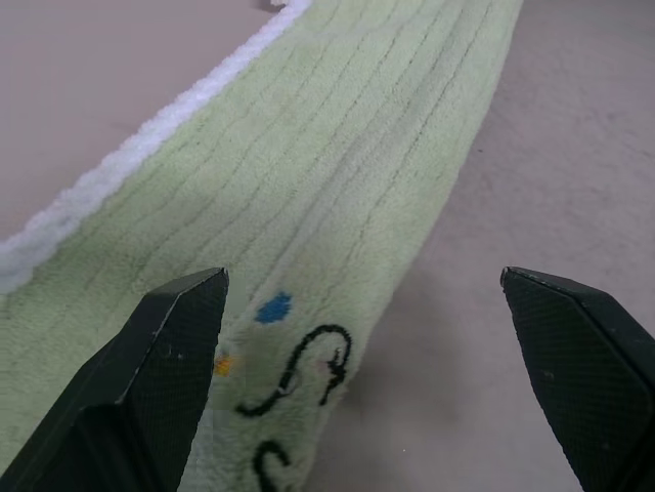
> what is the distance from camera to the point at 551,254 minus the distance to the point at 626,354
Options: 10 centimetres | 3 centimetres | 5 centimetres | 2 centimetres
10 centimetres
> Of the two, the point at 626,469 and the cloth at 338,206, which is closest to the camera?
Options: the cloth at 338,206 | the point at 626,469
the point at 626,469
> What's the distance to the point at 459,447 from the camera position?
Options: 12 centimetres | 3 centimetres | 5 centimetres | 1 centimetre
12 centimetres
> Need depth of the point at 576,201 from the camera.
Options: 78 centimetres | 37 centimetres | 8 centimetres | 17 centimetres
17 centimetres
